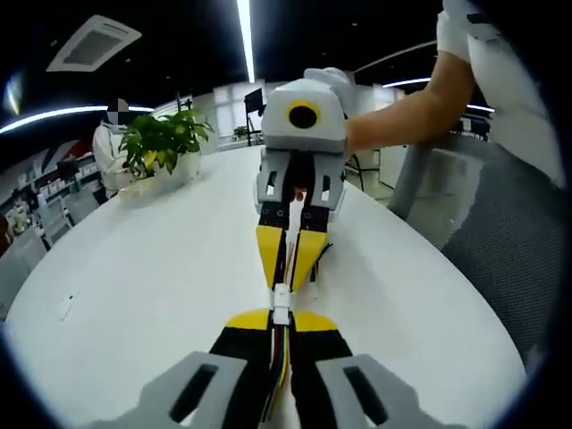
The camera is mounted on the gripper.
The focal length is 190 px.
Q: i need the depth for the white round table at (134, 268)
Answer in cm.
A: Somewhere near 22.1 centimeters.
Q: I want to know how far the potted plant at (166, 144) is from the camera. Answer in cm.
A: Roughly 51.3 centimeters from the viewpoint.
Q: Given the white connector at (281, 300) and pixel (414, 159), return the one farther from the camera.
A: Pixel (414, 159), I'd say.
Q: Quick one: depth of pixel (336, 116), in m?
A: 0.133 meters.
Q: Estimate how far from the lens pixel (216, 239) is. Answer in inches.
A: It's roughly 11.0 inches from the lens.
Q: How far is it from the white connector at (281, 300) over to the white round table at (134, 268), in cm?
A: Around 25.3 centimeters, point to point.
